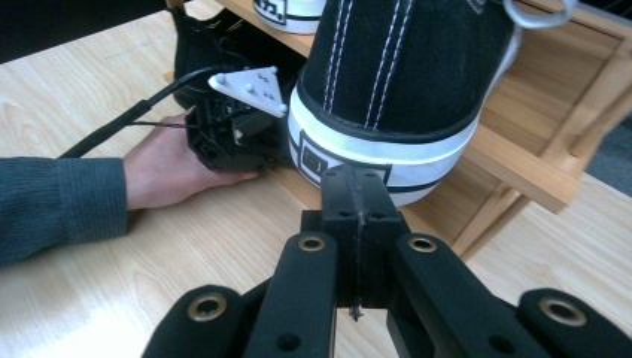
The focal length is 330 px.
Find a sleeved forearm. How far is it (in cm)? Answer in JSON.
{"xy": [61, 194], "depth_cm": 25.7}
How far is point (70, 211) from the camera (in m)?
0.262
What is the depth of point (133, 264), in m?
0.313
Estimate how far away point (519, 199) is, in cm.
21.6
